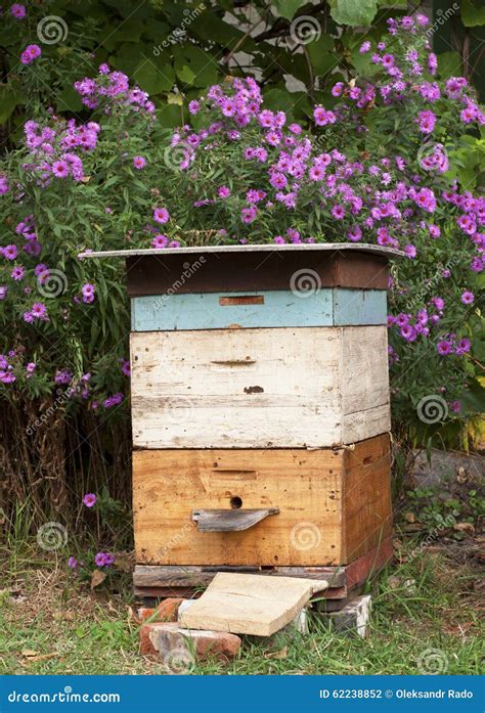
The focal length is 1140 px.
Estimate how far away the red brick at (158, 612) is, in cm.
344.3
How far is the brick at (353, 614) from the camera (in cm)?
344.1
